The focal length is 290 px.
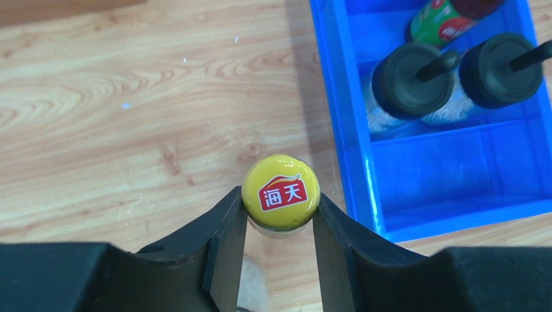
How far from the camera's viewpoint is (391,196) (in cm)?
33.9

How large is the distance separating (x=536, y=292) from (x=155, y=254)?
0.067 m

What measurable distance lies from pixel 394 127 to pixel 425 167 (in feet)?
0.326

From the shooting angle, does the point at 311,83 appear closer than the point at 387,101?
No

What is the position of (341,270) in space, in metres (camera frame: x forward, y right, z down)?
(0.074, 0.017, 0.029)

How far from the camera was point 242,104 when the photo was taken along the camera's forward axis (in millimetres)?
338

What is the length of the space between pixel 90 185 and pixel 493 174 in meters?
0.461

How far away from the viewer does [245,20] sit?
13.73 inches

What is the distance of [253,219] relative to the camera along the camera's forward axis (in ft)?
0.400

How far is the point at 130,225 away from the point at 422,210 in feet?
1.051

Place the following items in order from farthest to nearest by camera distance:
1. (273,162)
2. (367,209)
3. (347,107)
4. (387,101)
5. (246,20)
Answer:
(246,20)
(347,107)
(367,209)
(387,101)
(273,162)

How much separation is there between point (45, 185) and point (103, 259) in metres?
0.356

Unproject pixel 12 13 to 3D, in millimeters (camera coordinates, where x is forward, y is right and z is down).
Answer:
(314, -280, -151)

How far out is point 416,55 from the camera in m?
0.236

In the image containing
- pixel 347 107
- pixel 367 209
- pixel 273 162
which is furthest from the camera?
pixel 347 107

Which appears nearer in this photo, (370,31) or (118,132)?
(118,132)

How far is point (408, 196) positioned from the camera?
341 millimetres

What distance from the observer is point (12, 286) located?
32 mm

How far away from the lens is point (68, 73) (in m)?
0.325

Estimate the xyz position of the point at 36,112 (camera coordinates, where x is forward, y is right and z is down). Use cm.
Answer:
(31.8, -25.9, -4.8)

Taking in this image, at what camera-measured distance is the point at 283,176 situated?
119 mm

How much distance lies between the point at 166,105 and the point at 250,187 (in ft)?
0.813

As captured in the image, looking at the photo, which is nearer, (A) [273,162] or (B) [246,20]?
(A) [273,162]
